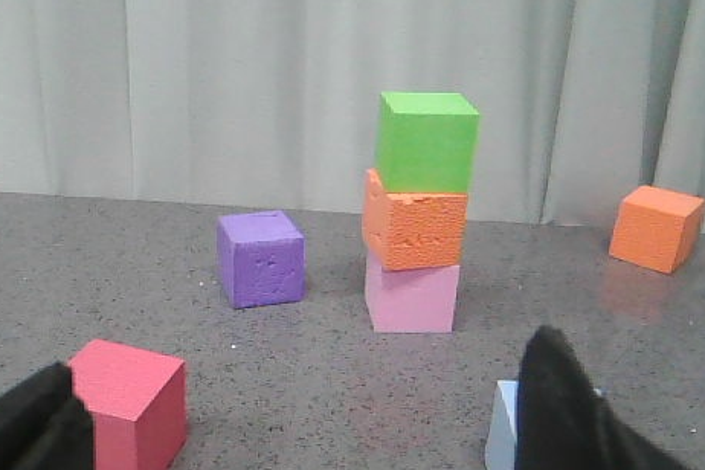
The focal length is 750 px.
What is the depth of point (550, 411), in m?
0.101
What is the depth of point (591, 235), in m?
0.785
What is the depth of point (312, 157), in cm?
79.5
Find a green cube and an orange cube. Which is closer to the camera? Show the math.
Green cube: at (428, 130), depth ≈ 51.9 cm
Orange cube: at (658, 225), depth ≈ 70.1 cm
Compare the depths: 51.9 < 70.1
Closer to the camera: green cube
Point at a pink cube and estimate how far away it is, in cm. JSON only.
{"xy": [131, 388], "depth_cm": 41.2}
